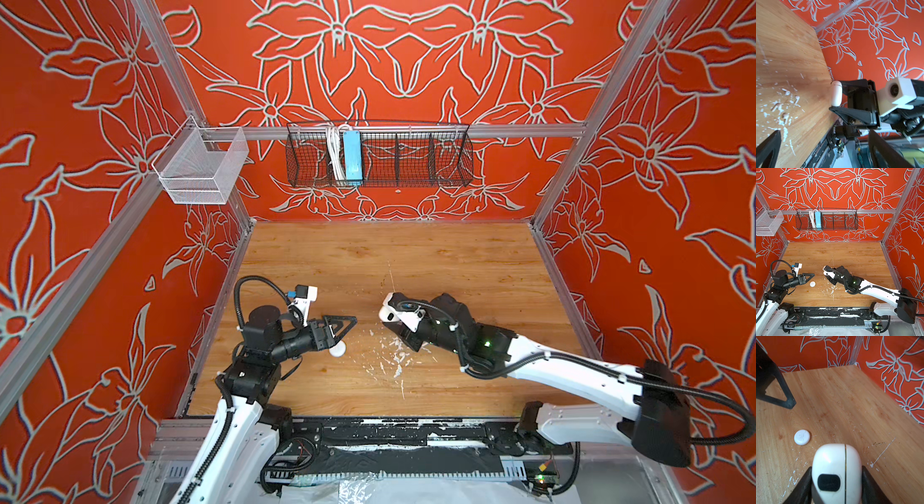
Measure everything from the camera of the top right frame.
Which has the larger depth value, the earbuds at 797,98 or the point at 768,132? Answer in a sentence. Answer: Of the earbuds at 797,98 and the point at 768,132, the one farther from the camera is the earbuds at 797,98.
At what distance from the camera does the point at 832,10 appear? Use millimeters. Answer in a sentence. Answer: The point at 832,10 appears at a camera distance of 749 millimetres.
What's the length of the vector from the point at 768,132 to the earbuds at 797,98? Use millimeters. Answer in a sentence. Answer: The actual distance between the point at 768,132 and the earbuds at 797,98 is close to 149 millimetres.
What's the camera depth reading for the point at 894,12? Use millimeters. Answer in a sentence. Answer: From where the picture was taken, the point at 894,12 is about 717 millimetres away.
Can you tell if the point at 846,134 is more than 200 millimetres away from the camera? (yes/no) Answer: yes
How far away does the point at 826,49 sit from the point where this was shot? Use millimeters. Answer in a sentence. Answer: From the lens, the point at 826,49 is about 876 millimetres away.
From where this photo was taken, how far away is the point at 907,64? Use millimeters. Answer in a sentence. Answer: The estimated depth of the point at 907,64 from the camera is 731 millimetres.
